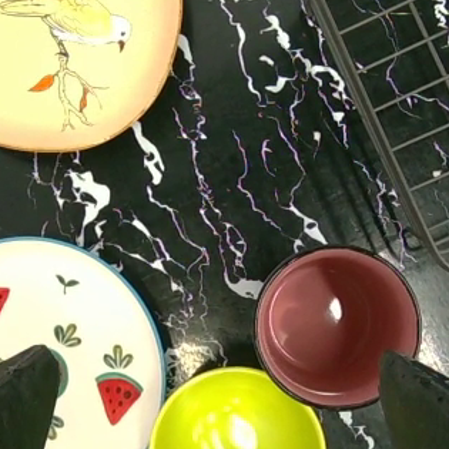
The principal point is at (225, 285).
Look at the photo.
Query: Report the vector from the camera to the pink mug as three numbers in centimetres, with axes x right, y down, z forward.
Result: (6.2, 2.3, 30.5)
